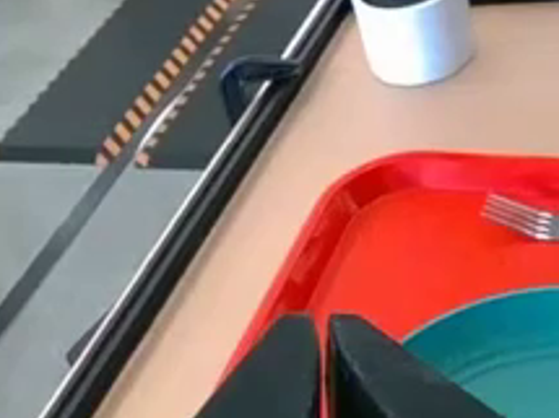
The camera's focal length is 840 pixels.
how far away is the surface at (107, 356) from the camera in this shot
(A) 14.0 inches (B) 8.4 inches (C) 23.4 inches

(C)

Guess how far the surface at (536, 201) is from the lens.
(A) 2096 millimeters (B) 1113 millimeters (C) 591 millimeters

(C)

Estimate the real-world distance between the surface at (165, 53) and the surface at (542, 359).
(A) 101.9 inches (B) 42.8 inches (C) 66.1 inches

(A)

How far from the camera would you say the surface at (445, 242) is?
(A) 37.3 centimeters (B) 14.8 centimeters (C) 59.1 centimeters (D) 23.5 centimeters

(C)

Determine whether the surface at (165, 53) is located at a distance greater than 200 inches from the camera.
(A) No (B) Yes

(A)

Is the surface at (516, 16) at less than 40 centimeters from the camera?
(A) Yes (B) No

(B)

